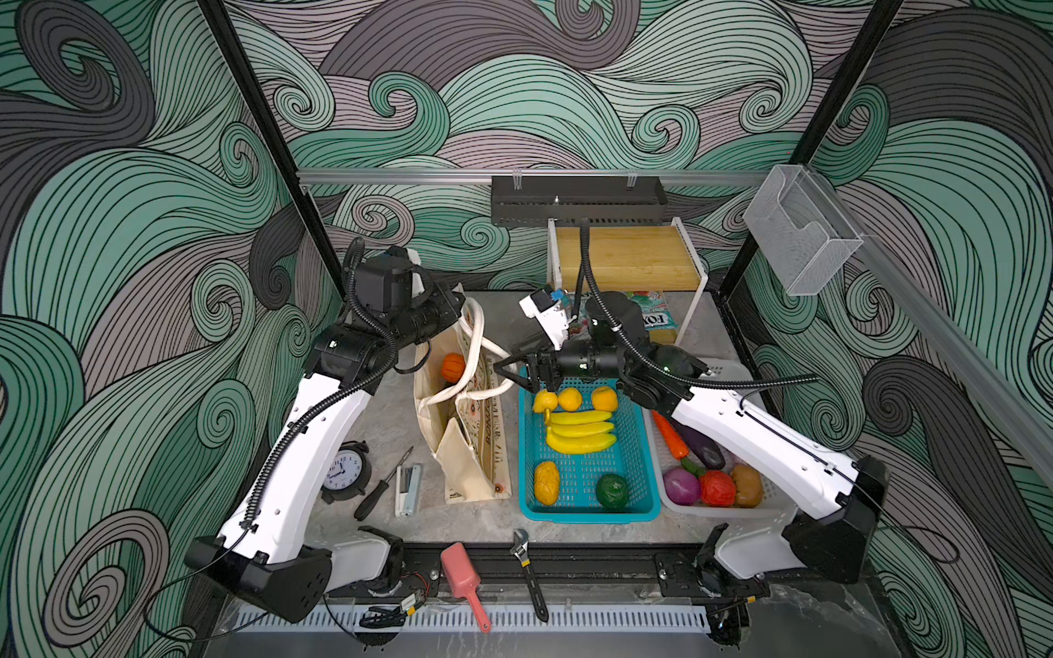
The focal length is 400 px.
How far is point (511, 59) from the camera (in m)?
0.80
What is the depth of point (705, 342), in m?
1.12
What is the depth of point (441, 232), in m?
1.12
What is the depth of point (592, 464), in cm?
89.8
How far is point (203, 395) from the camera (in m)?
0.72
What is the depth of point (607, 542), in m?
0.80
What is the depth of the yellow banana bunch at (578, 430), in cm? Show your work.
Real size ≈ 15.1 cm
Edge pixels: (545, 430), (612, 430)
Size in pixels = 612 - 545 = 67 px
Distance = focal length * real size / size in pixels = 400 * 15.1 / 67 = 90.1 cm
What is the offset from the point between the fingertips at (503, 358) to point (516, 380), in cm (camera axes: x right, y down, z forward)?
2.2, 2.9, -5.0
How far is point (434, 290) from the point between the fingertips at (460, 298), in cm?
10.8
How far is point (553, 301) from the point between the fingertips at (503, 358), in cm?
13.6
